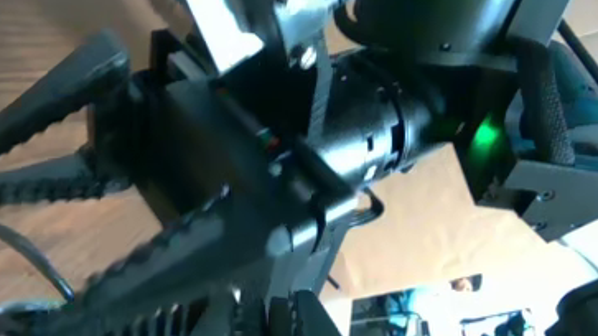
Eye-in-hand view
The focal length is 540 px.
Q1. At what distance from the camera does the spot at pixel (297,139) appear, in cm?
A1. 16.0 cm

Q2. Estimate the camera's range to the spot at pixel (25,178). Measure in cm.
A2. 18.1 cm

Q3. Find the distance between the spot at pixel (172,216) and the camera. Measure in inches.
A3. 7.6 in

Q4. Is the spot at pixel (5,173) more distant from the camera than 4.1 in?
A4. yes

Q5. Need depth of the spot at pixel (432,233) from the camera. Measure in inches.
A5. 43.5 in

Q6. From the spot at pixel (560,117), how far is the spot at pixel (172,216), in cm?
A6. 14.7 cm

